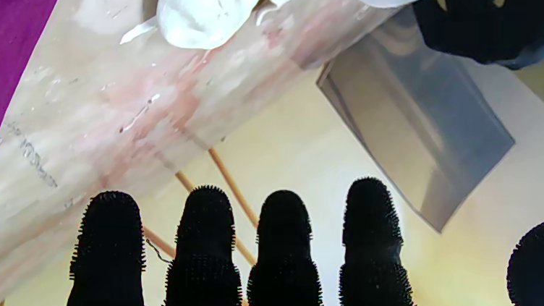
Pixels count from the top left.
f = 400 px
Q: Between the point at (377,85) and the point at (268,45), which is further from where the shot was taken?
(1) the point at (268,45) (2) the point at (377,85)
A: 2
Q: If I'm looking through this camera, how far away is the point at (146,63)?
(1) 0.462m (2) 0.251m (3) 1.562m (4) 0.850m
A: 2
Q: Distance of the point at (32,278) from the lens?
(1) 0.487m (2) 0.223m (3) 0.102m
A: 1
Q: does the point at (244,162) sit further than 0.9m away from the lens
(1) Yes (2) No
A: 2
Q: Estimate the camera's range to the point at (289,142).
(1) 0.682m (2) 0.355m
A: 1
